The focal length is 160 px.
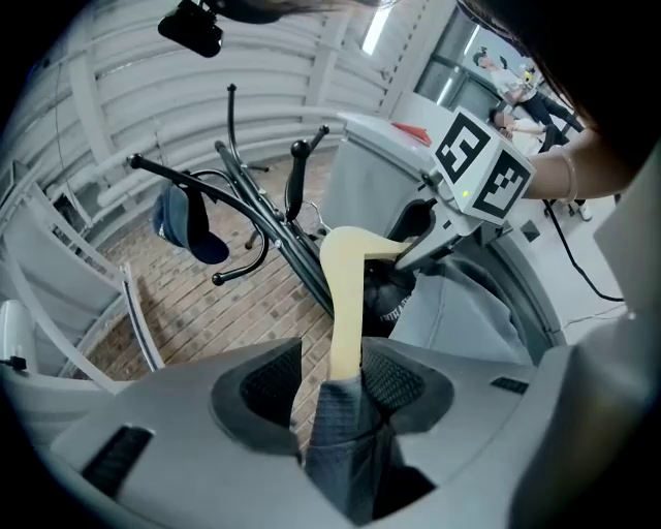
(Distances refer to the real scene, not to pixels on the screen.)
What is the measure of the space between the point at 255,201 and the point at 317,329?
0.56m

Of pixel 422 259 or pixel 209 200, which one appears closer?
pixel 422 259

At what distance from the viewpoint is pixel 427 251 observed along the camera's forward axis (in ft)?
0.52

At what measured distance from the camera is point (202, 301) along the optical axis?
55.0 centimetres

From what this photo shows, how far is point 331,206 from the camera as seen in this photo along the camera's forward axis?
0.51 m

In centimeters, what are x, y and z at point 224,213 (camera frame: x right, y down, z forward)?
(-63.9, -29.8, 80.3)

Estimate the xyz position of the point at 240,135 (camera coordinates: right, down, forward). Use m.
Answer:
(-0.675, -0.942, 0.862)

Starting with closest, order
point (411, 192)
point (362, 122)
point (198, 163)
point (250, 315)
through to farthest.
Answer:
point (411, 192)
point (362, 122)
point (250, 315)
point (198, 163)

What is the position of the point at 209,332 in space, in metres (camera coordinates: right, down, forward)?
(-0.492, 0.279, 0.502)

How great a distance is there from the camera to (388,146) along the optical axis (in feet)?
0.93

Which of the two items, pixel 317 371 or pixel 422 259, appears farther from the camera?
pixel 317 371

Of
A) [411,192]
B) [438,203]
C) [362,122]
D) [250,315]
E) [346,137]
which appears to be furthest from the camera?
[250,315]

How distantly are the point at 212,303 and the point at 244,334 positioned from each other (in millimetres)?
197

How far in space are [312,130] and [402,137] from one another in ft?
4.93

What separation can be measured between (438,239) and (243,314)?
69.1cm

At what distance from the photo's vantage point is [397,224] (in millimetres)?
210

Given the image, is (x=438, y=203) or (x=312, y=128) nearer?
(x=438, y=203)

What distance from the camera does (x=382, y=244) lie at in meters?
0.18

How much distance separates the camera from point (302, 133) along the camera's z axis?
4.115ft

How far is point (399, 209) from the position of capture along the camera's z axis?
21.1 cm

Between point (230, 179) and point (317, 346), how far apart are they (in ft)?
2.09

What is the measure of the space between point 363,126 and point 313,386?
0.84 m

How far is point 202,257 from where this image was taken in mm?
206
